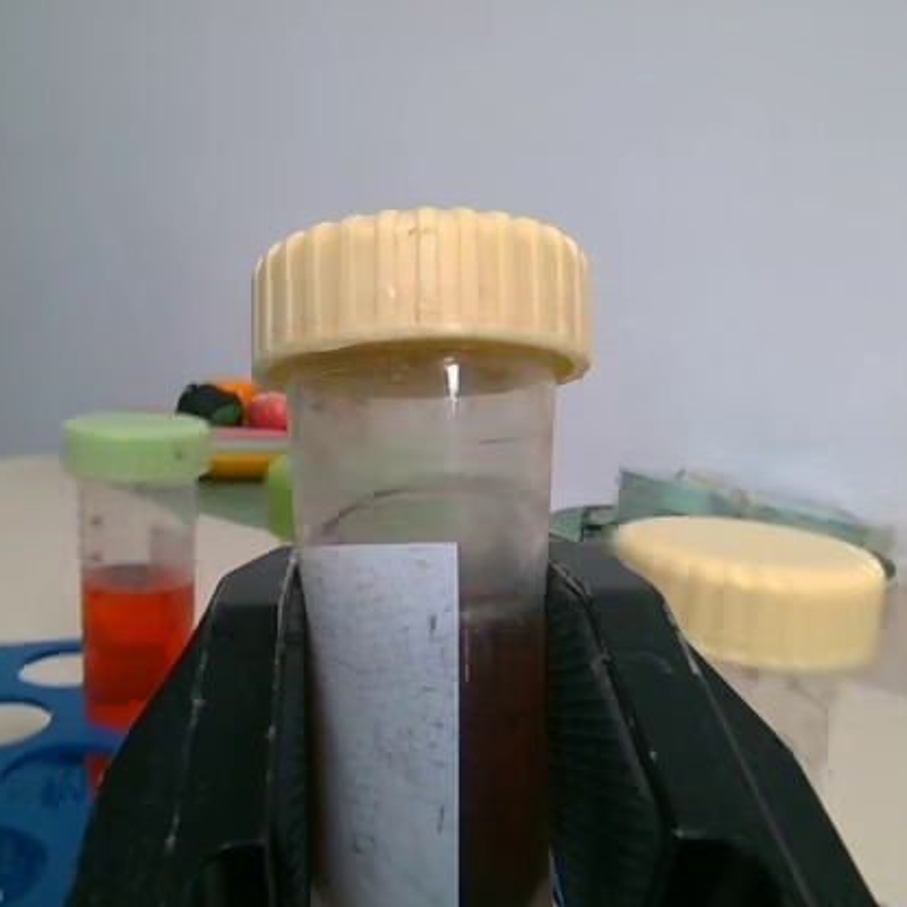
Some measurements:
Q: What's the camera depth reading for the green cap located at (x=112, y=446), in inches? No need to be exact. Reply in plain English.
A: The green cap located at (x=112, y=446) sits 8 inches from the camera.
